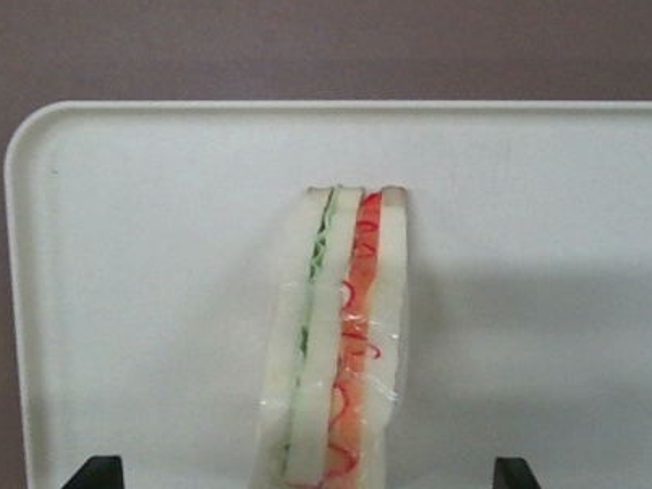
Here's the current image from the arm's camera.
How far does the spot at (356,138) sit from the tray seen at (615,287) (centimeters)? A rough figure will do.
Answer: They're about 14 cm apart.
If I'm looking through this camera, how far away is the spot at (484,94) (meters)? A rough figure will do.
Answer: The depth is 0.28 m.
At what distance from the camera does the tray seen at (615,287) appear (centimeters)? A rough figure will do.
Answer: Looks like 28 cm.
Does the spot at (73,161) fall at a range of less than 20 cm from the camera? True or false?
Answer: False
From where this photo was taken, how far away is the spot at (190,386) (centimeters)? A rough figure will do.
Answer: The depth is 31 cm.
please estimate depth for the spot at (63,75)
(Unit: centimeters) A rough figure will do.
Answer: Estimated at 30 cm.
